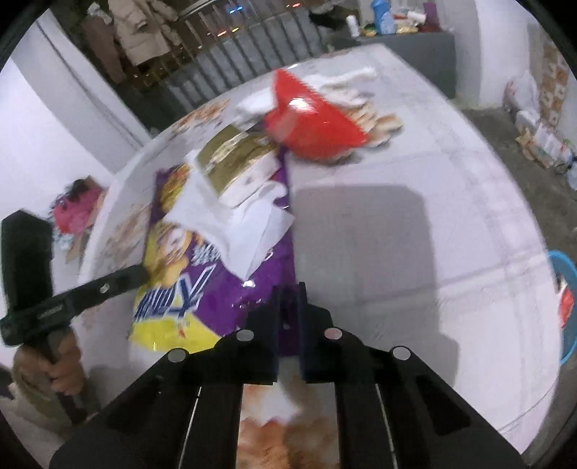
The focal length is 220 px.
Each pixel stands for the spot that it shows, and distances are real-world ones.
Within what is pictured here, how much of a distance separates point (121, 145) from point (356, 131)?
1495mm

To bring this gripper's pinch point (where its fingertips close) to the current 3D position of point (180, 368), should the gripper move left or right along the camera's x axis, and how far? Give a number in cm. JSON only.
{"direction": "left", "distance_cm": 3.6}

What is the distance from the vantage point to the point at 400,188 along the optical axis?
154 mm

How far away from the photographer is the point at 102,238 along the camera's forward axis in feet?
1.122

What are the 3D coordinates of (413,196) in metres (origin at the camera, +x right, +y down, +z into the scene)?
(0.096, -0.031, 0.146)

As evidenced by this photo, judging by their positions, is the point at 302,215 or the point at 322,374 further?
the point at 302,215

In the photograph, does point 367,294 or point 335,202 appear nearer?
point 367,294

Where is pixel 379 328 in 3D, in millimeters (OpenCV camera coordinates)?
(55, 53, 116)

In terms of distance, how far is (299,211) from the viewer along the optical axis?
0.590 feet

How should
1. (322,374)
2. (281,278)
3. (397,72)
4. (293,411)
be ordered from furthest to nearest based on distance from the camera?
1. (397,72)
2. (281,278)
3. (293,411)
4. (322,374)

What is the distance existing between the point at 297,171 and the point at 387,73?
234 millimetres

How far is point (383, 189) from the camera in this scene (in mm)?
160

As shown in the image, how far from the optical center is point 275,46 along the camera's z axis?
1.530m

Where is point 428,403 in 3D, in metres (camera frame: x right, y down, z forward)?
(0.045, 0.052, 0.045)

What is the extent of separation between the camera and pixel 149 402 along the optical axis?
0.046 meters

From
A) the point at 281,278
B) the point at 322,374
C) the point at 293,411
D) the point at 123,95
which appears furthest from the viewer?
the point at 123,95

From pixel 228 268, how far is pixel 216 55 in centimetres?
233.9

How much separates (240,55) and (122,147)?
1.424 m

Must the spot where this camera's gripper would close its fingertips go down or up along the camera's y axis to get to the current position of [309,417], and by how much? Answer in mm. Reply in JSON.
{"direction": "down", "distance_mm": 71}

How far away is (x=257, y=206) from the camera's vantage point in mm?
183

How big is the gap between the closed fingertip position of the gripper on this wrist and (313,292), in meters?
0.022

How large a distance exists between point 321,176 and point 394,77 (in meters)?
0.220

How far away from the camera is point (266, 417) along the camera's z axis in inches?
4.29

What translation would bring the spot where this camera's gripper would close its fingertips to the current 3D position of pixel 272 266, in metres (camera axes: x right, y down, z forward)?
(-0.011, -0.017, 0.027)

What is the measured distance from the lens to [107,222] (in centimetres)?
36.4

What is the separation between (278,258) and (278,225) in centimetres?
2.7

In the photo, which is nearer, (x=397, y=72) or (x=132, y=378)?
(x=132, y=378)
